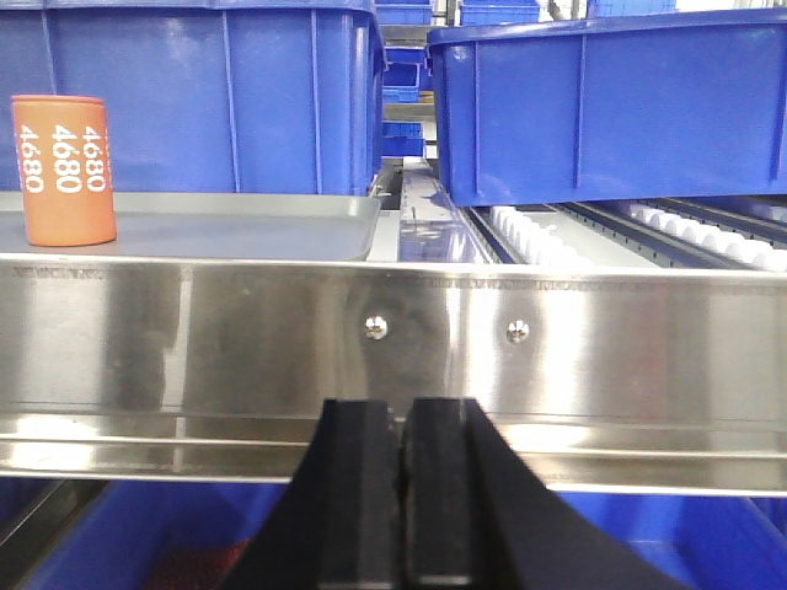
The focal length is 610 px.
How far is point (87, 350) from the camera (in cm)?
25.2
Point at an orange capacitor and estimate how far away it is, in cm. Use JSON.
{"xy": [58, 129], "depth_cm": 32.3}
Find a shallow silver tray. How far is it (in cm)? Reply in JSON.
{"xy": [205, 212], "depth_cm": 47.9}
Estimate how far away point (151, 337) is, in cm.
25.0
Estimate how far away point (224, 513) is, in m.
0.85
